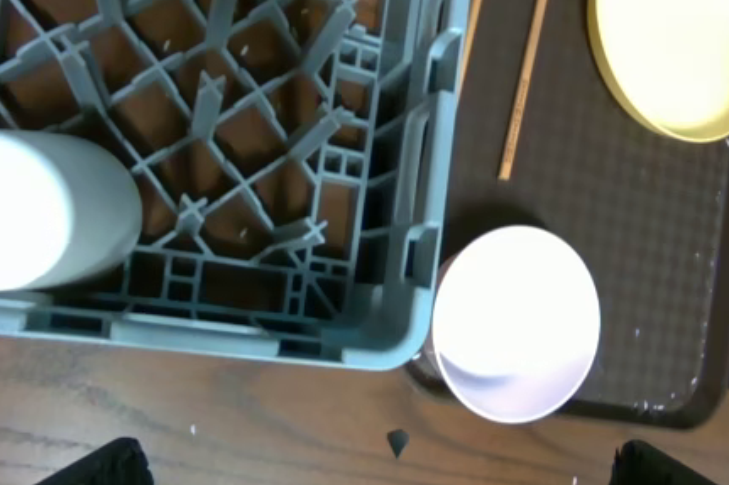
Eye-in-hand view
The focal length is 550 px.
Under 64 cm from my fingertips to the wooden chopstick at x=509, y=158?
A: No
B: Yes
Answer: B
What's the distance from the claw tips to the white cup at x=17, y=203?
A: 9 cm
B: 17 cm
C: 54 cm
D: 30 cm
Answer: B
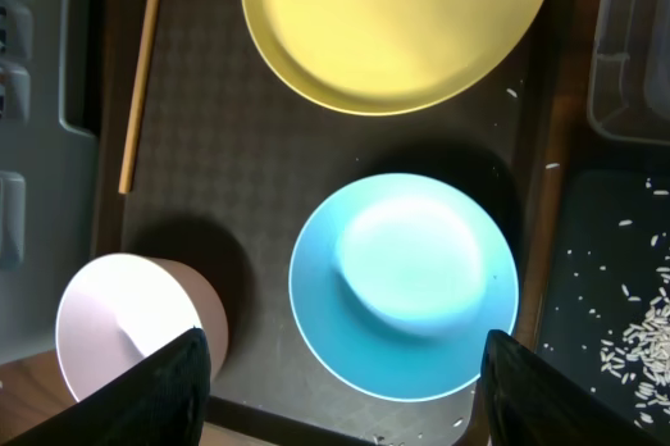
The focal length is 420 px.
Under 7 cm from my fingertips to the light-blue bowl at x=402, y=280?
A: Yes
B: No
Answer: B
